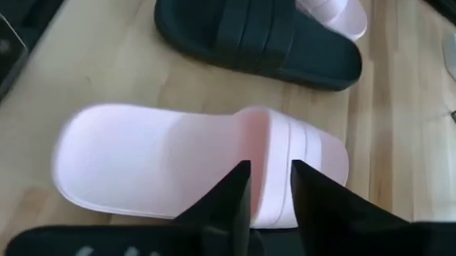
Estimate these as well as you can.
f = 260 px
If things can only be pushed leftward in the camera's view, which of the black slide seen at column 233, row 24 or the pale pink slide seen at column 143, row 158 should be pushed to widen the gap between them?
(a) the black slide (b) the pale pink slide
b
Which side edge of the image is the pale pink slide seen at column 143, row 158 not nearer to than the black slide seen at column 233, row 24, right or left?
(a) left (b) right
b
